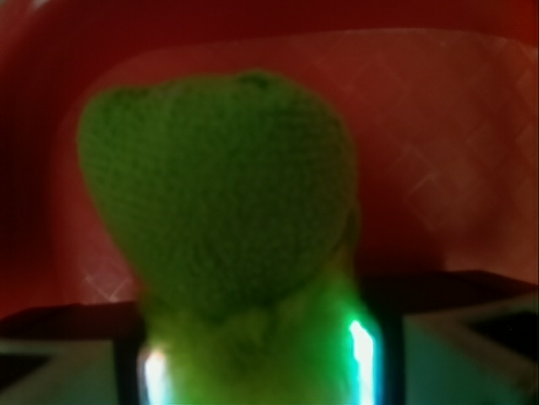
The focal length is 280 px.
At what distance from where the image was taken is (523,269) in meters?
0.064

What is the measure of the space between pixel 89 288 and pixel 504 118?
11.3cm

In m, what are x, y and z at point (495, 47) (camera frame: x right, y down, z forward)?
(0.051, -0.034, 0.052)

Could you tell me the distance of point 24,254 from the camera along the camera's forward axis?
2.67 inches

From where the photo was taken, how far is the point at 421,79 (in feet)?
0.182

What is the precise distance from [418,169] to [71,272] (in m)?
0.094

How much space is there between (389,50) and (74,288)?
0.100 m

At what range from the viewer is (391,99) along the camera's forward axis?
57 millimetres

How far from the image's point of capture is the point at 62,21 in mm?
50

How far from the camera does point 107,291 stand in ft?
0.253

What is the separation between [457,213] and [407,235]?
1.3cm

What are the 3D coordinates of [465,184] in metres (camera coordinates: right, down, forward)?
(0.047, -0.005, 0.060)

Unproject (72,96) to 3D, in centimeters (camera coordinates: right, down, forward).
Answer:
(-4.2, -2.5, 6.1)

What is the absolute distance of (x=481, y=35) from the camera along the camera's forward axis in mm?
52

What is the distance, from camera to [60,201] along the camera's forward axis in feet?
0.229

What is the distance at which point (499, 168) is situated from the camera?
0.193 ft

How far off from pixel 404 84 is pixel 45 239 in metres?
0.095

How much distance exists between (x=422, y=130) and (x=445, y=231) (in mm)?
25
